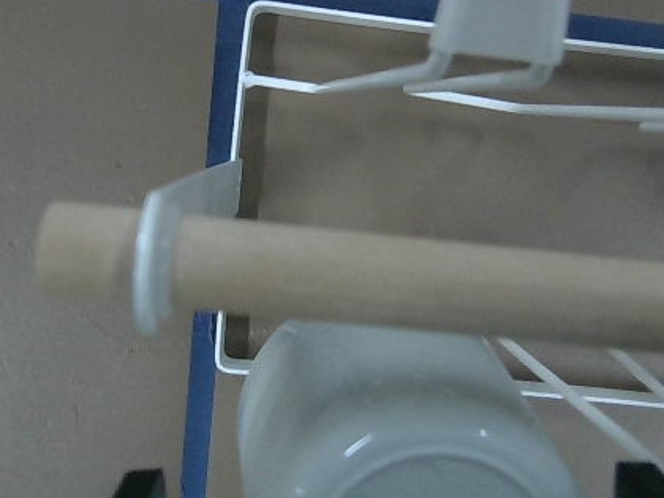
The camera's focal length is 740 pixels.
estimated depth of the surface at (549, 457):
0.125 m.
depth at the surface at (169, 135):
0.267 m.
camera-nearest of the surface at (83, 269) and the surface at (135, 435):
The surface at (83, 269).
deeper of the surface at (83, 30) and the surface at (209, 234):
The surface at (83, 30).
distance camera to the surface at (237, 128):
0.264 m.
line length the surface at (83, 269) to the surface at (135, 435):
0.201 m.
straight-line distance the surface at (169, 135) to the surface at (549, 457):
0.187 m.
